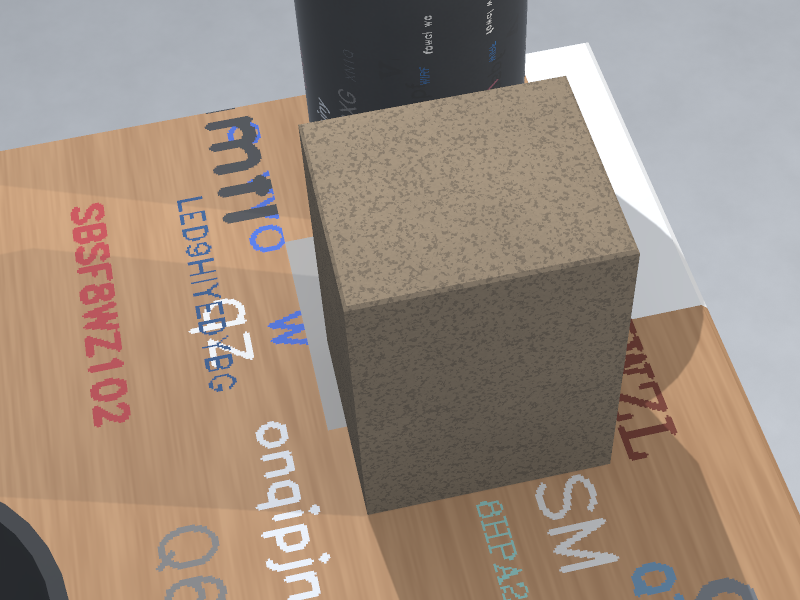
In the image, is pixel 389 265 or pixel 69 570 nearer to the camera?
pixel 389 265

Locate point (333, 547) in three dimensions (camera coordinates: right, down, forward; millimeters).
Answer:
(-17, 64, 378)

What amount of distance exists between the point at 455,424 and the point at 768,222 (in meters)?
1.085

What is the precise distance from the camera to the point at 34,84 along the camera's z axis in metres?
1.540

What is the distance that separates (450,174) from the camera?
1.099 feet

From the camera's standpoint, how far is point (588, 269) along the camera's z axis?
32.0cm

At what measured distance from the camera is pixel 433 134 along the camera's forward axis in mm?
343

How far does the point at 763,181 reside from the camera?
1416mm

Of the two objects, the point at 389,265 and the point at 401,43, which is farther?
the point at 401,43

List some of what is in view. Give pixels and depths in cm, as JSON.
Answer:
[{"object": "box", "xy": [470, 289], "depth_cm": 31.6}]

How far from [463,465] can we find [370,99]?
10.5cm

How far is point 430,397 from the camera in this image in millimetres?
346

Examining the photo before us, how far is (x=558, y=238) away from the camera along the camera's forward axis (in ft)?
1.056

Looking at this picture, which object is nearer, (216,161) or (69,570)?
(69,570)

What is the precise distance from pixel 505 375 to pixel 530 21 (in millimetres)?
1270

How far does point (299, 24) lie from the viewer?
40.7 centimetres

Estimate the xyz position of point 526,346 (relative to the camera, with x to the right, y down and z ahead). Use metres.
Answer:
(0.029, 0.011, 0.338)

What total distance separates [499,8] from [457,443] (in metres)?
0.116
